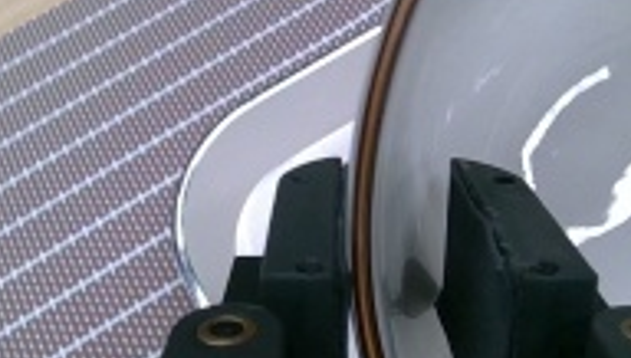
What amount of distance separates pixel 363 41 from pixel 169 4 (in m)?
0.071

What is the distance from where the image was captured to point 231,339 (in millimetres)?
68

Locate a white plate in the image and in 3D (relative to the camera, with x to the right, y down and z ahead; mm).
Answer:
(257, 169), at (-13, -2, 166)

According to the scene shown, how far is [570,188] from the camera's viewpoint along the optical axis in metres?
0.117

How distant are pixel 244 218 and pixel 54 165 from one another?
59 mm

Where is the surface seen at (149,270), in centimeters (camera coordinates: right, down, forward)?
(-3.9, 2.2, 16.8)

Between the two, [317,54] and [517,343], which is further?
[317,54]

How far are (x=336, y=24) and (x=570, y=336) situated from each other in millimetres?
135

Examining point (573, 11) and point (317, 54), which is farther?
point (317, 54)

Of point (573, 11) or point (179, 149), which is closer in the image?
point (573, 11)

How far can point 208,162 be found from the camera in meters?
0.158

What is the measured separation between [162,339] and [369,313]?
3.74 inches

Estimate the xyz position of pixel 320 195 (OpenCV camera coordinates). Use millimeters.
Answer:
(1, 2, 91)

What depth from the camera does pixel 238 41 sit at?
0.196m

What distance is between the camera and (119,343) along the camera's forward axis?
0.161 metres

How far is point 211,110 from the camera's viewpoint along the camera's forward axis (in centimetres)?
18.7

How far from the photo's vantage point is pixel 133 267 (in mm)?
170

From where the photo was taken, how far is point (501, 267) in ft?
0.244
